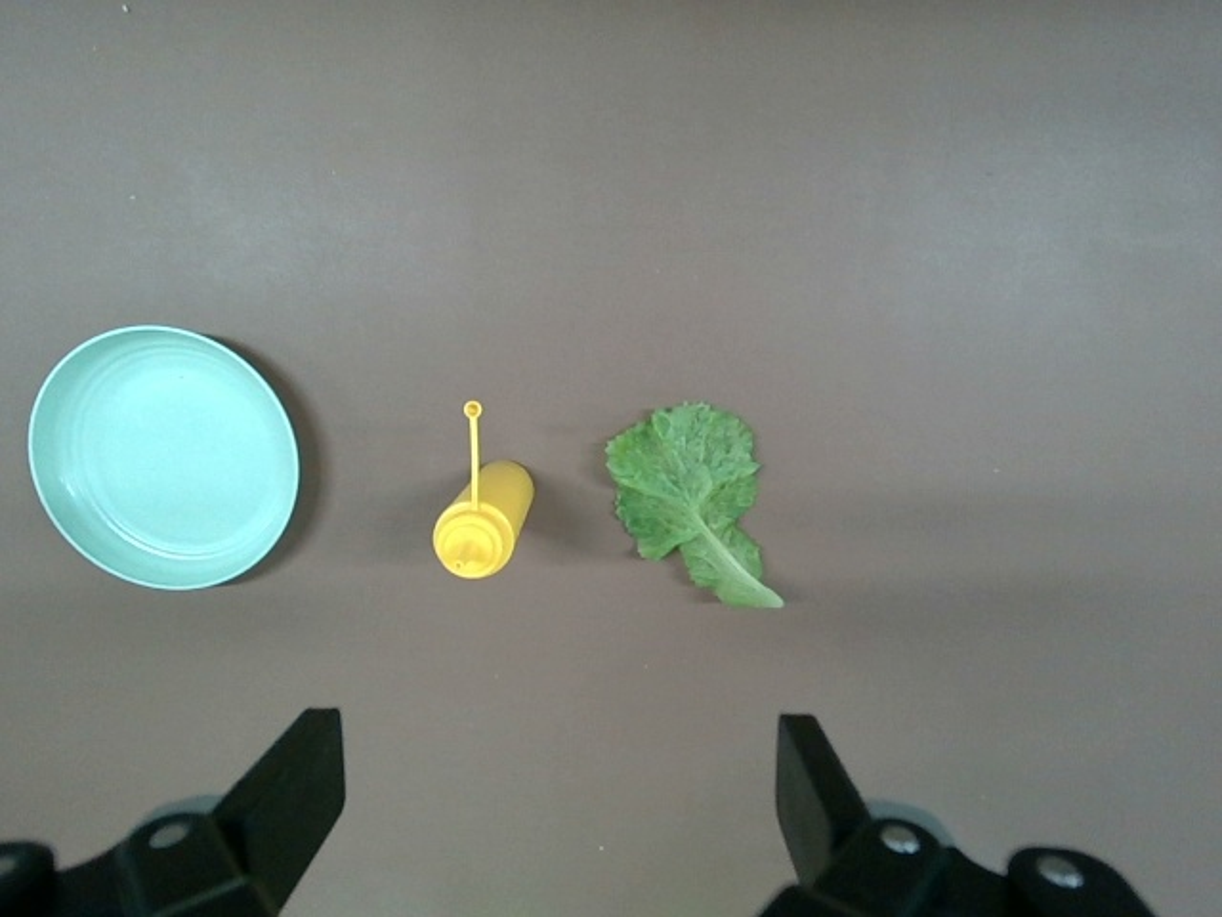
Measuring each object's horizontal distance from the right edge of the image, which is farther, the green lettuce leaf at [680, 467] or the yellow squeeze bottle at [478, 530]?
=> the yellow squeeze bottle
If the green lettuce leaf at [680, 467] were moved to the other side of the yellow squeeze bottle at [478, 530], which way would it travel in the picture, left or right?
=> left
